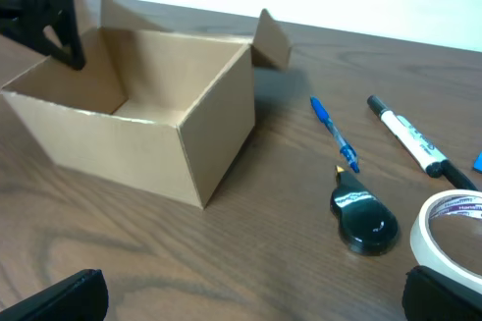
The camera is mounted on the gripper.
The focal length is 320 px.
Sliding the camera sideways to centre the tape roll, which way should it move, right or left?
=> Right
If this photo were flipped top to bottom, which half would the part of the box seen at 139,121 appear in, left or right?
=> Left
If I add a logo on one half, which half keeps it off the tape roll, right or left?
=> Left
